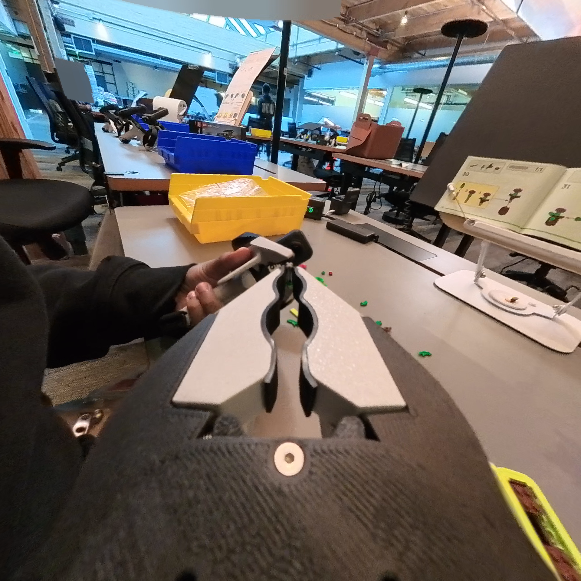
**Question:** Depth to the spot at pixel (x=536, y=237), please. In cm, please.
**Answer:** 36.5 cm

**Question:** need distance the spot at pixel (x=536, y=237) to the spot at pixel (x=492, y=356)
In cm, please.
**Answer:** 19.1 cm

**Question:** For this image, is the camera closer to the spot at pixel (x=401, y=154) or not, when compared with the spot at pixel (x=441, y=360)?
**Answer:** No

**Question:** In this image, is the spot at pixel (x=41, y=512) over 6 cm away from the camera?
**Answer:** Yes

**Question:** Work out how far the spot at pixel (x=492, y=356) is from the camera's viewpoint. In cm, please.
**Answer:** 34.9 cm

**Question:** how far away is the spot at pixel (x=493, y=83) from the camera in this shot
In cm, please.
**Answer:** 42.8 cm

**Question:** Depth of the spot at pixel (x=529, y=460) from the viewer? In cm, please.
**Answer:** 23.3 cm

